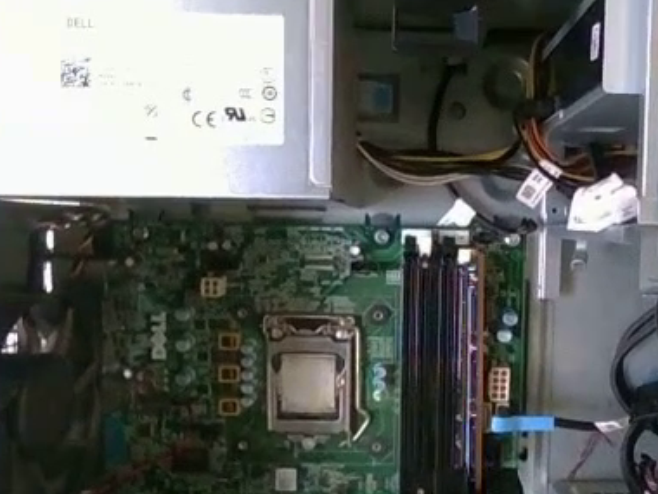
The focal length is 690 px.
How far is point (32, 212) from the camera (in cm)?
30.1
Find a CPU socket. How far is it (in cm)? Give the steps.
Position in the image: (310, 349)
Opposite edges: (312, 316), (317, 433)
Size in the image = √((317 - 312)² + (433 - 316)²) = 117 px
Actual size ≈ 6.5 cm
Distance = focal length × actual size / size in the image = 690 × 6.5 / 117 = 38.3 cm
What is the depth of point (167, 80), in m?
0.228
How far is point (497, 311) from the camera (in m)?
0.381
